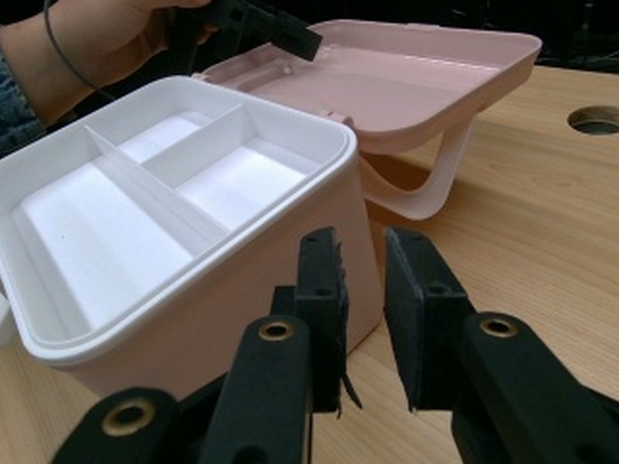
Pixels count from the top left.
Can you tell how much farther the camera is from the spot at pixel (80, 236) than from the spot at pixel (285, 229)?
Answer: 6.9 cm.
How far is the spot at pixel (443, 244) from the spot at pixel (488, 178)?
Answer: 8.1 cm.
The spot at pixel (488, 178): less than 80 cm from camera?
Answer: Yes.
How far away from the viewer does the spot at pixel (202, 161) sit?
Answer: 25.8 cm.
